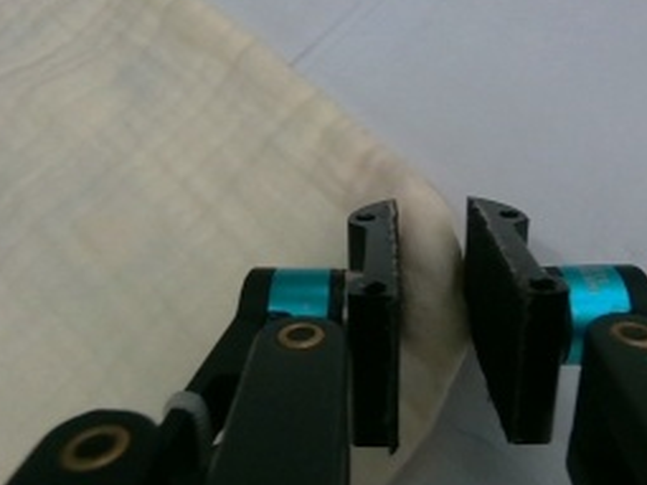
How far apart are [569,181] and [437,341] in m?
0.051

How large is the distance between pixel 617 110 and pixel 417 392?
0.264 ft

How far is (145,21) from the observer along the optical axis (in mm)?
164

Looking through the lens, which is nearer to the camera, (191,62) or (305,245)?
(305,245)

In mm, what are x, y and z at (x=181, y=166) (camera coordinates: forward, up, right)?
(138, 19, -34)

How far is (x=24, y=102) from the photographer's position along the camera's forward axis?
160 mm

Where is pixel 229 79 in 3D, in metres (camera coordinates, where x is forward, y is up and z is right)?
(0.147, 0.043, -0.024)

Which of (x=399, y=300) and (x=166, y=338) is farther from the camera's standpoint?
(x=166, y=338)

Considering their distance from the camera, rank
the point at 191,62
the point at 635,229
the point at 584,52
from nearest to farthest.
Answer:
1. the point at 635,229
2. the point at 584,52
3. the point at 191,62

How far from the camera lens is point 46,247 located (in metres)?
0.136

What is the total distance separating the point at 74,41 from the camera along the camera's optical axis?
0.167 meters

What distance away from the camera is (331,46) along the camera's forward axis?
0.476ft

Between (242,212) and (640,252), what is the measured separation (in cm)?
8.5

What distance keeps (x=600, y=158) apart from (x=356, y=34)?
70 mm

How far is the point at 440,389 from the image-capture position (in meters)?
0.088

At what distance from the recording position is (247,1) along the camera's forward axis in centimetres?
16.0

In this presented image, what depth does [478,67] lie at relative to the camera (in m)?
0.132

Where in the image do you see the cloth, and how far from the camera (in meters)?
(29, 179), 0.147 meters
